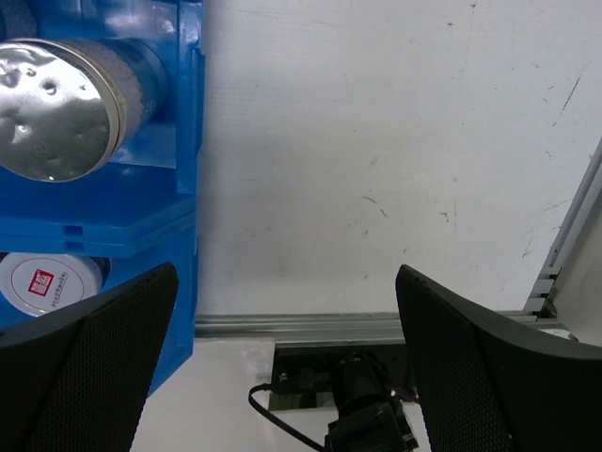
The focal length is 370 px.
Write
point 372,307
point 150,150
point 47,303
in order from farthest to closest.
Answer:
point 372,307 > point 150,150 > point 47,303

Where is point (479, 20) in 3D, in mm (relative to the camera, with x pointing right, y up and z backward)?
(145, 172, -297)

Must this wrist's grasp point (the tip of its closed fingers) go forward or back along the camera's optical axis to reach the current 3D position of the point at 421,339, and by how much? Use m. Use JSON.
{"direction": "back", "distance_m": 0.033}

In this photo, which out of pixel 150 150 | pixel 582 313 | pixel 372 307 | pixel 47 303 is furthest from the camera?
pixel 582 313

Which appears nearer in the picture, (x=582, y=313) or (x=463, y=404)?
(x=463, y=404)

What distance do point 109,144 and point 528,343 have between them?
0.561 feet

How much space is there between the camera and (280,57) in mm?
290

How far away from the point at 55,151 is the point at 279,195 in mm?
207

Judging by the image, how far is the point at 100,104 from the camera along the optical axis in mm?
155

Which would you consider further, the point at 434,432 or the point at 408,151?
the point at 408,151

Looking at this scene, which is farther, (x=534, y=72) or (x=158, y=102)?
(x=534, y=72)

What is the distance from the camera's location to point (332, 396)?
0.48 metres

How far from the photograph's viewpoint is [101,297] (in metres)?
0.11

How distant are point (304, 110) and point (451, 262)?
0.775ft

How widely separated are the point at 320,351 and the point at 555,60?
0.38 meters

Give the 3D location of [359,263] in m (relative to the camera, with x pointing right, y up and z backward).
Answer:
(0.062, -0.033, -0.393)

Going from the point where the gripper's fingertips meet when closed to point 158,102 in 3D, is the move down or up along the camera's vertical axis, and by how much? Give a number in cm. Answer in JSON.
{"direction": "up", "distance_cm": 10.8}

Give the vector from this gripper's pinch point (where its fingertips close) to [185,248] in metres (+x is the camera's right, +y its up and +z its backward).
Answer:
(-0.087, 0.003, -0.147)

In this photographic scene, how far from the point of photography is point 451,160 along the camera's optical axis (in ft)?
1.16

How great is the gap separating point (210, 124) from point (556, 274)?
18.05 inches

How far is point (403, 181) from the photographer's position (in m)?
0.36

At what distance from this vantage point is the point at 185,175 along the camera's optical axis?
0.27 metres

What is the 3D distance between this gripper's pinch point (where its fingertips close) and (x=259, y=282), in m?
0.24

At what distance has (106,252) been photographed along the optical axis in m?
0.23

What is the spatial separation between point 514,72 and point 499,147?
67 mm

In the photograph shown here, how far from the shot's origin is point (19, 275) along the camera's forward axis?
24.0 cm

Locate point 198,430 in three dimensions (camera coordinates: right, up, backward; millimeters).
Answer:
(-134, -259, -475)
